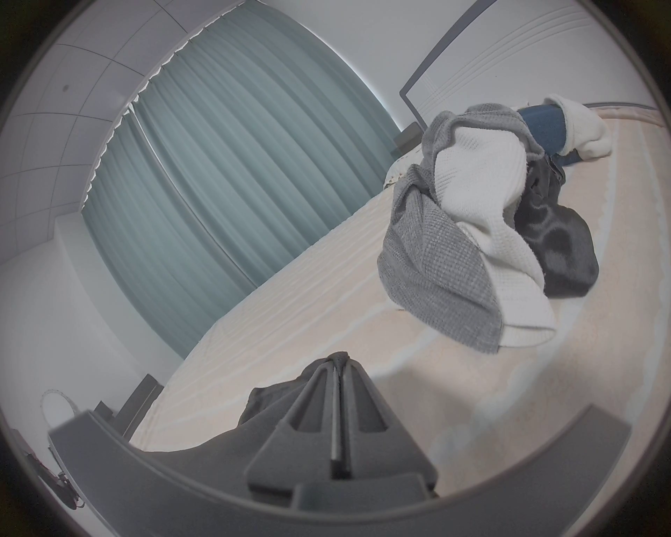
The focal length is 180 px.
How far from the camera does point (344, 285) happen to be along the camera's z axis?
323mm

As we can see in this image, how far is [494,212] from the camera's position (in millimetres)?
80

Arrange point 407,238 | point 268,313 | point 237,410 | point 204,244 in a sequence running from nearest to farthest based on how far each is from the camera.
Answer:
point 407,238 → point 237,410 → point 268,313 → point 204,244

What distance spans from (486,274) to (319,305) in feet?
0.88

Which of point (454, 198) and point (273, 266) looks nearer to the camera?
point (454, 198)

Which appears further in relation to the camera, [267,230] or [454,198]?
[267,230]

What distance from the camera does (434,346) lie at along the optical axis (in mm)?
126

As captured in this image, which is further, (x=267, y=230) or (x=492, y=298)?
(x=267, y=230)

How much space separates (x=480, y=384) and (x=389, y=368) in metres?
0.07

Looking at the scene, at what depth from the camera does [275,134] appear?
1.10 m

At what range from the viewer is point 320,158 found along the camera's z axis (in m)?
1.20

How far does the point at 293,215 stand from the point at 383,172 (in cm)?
77.7

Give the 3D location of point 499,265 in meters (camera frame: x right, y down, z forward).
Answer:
(0.105, -0.002, 0.090)

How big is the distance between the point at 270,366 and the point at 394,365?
203mm

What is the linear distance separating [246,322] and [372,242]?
1.587 feet

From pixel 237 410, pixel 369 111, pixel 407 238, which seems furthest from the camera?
pixel 369 111

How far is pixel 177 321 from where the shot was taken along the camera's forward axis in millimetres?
1543

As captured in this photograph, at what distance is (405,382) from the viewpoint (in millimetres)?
118

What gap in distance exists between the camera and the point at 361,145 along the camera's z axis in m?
1.21

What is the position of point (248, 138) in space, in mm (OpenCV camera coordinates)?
(-639, -958, 1084)

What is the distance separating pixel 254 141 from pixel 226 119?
317mm

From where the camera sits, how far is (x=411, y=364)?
0.419 ft

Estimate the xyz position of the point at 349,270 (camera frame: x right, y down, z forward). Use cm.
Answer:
(3.0, 0.4, 36.7)
